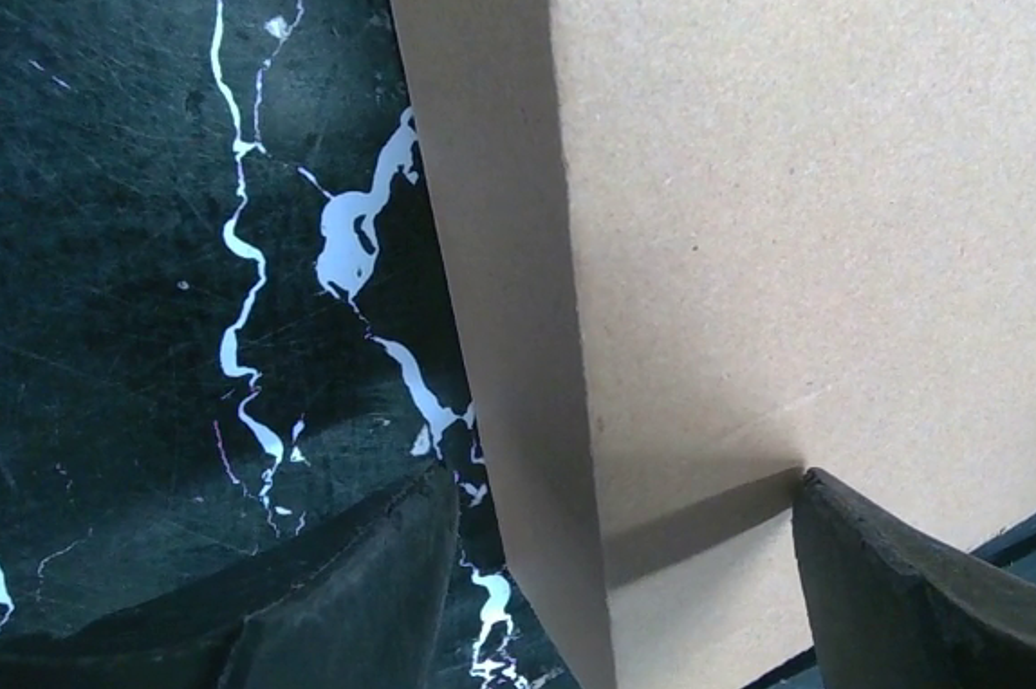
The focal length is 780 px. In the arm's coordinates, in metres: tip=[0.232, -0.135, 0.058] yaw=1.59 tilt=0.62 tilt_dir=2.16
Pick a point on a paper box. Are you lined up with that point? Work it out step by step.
Paper box: at (836, 179)
Where the gripper would land if lowered vertically: (621, 478)
Offset right in the image ≈ 0.024 m
Offset up in the image ≈ 0.060 m
Image right, in the arm's axes = (cos(yaw), sin(yaw)) = (cos(1.59), sin(1.59)) = (-0.019, 1.000)
Image up, in the arm's axes = (-sin(yaw), cos(yaw)) = (-1.000, -0.019)
Move = offset right · image right + offset up · image up = 0.024 · (-0.019, 1.000) + 0.060 · (-1.000, -0.019) = (-0.060, 0.023) m
Goal = tip + move = (0.232, -0.135) + (-0.060, 0.023) = (0.172, -0.112) m
Length of the move = √((-0.060)² + 0.023²) = 0.064 m
Lined up (within 0.02 m)? 0.064 ≥ 0.02, so no
